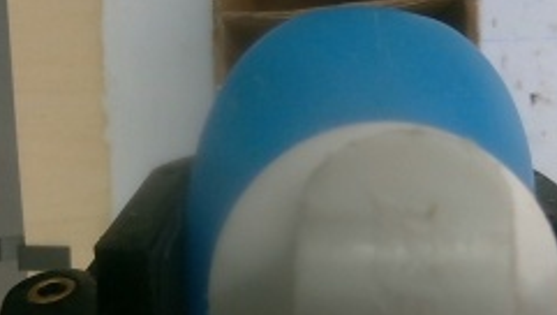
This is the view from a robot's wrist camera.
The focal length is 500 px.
How far do you reckon the white cap at [387, 281] is from the spot at pixel [414, 172] (centimetres)?
Answer: ~1.4 cm
is the white cap at [387, 281] closer than 3 cm to the camera
Answer: nope
Need depth of the spot at pixel [414, 172] from the camera. (in centimetres)
Answer: ~6.1 cm
